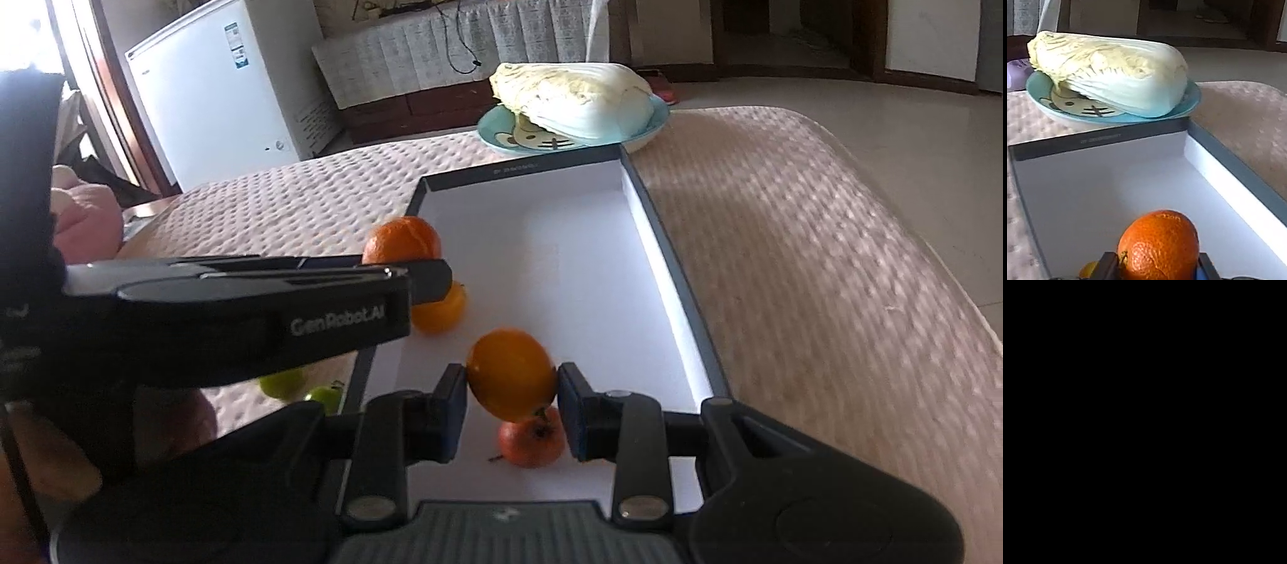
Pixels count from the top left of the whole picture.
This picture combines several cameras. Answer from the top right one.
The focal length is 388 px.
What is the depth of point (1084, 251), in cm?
26.7
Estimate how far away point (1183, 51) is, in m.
2.381
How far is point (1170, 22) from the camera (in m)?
2.803
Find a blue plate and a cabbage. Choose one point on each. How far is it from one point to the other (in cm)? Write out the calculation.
Blue plate: pixel (1188, 104), depth ≈ 43.3 cm
Cabbage: pixel (1111, 73), depth ≈ 40.4 cm
Gap in the image plane ≈ 9.0 cm
Depth gap = 43.3 − 40.4 = 2.9 cm
Straight-line distance = √(gap in the image plane² + depth gap²) = √(9.0² + 2.9²) = 9.5 cm
